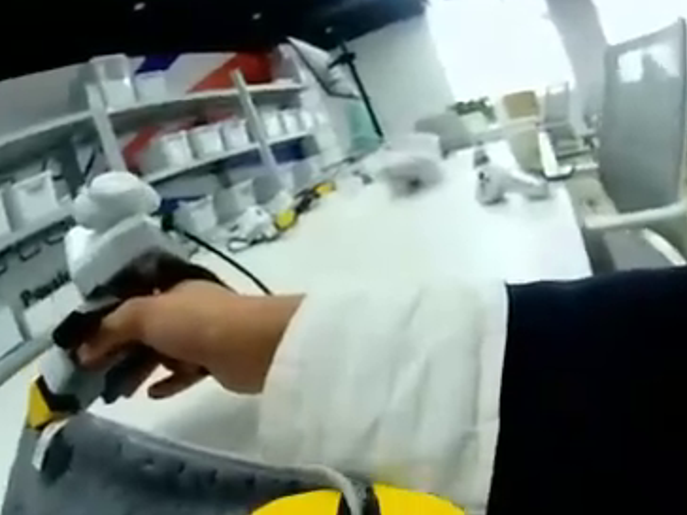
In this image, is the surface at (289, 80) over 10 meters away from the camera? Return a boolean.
False
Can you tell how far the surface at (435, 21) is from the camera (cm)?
489.9 centimeters
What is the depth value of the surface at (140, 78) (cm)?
256.8 centimeters
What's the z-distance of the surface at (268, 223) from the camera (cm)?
97.6 centimeters
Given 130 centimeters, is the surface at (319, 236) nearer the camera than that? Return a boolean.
True
